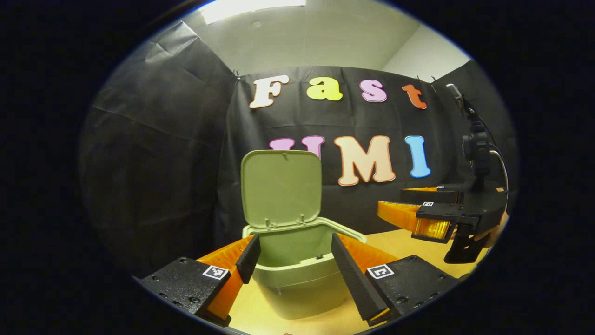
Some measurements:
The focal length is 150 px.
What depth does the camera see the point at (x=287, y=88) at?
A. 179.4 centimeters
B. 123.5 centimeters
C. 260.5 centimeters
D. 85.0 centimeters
D
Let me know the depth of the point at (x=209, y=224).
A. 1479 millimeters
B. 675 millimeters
B
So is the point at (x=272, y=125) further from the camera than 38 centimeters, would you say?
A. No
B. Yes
B
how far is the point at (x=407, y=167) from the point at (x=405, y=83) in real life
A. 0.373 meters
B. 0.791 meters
B
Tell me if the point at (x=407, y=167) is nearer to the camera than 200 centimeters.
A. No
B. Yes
B
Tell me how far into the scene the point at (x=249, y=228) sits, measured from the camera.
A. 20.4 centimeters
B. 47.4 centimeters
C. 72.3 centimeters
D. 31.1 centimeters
D
